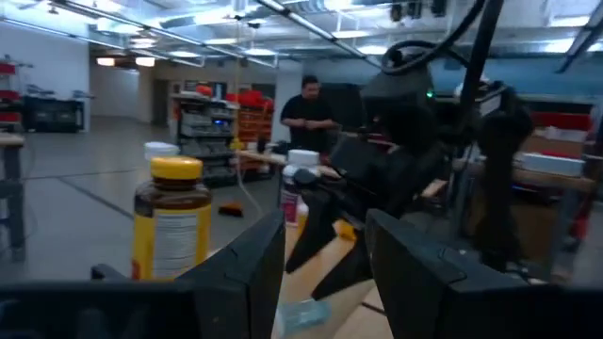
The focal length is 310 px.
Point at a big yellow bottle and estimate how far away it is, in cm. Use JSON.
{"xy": [172, 199], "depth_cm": 27.5}
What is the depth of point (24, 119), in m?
5.09
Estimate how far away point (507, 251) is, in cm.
64.7
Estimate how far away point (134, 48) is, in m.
5.49
